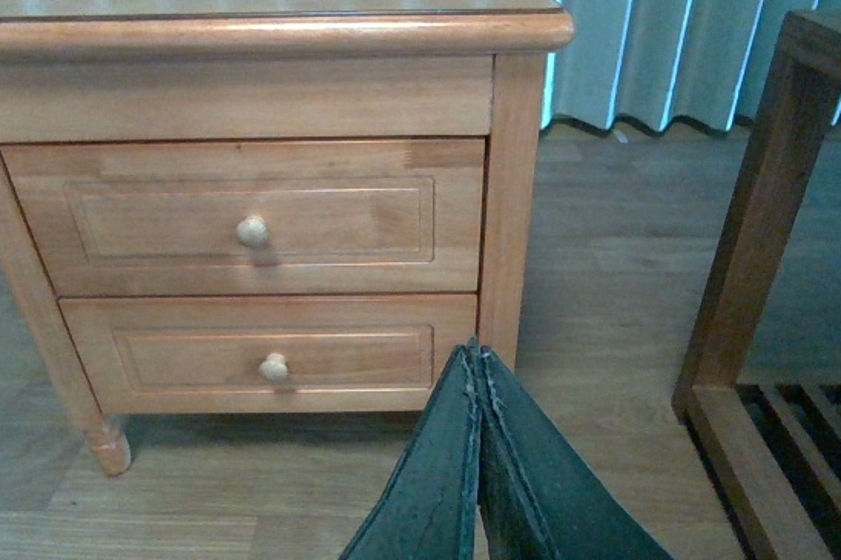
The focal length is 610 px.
Relative to my fingertips, how far to the side is the drawer at [177, 217]?
A) right: 196 millimetres
B) left: 196 millimetres
B) left: 196 millimetres
How far in front of the end effector tip, along its axis, is the drawer at [177, 217]?
A) 355 millimetres
B) 673 millimetres
A) 355 millimetres
